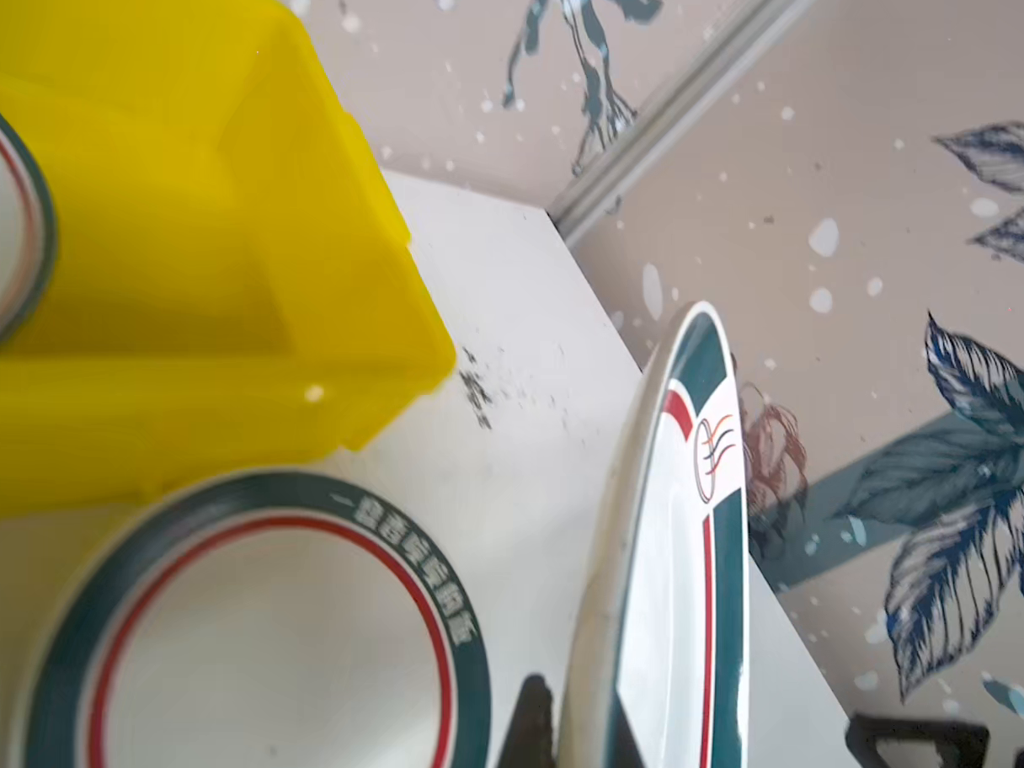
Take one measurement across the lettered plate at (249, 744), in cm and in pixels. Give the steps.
Real span ~ 17.7 cm
Edges: (30, 681), (488, 681)
Span in the image = 488 - 30 = 458 px
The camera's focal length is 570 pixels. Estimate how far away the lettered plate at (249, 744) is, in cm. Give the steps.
Depth = focal length * real span / span in the image = 570 * 17.7 / 458 = 22.0 cm
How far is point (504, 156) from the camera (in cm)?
61.6
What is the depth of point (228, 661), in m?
0.225
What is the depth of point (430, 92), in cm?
49.4
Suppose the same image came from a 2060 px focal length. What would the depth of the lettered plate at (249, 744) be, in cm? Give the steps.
Depth = focal length * real span / span in the image = 2060 * 17.7 / 458 = 79.6 cm
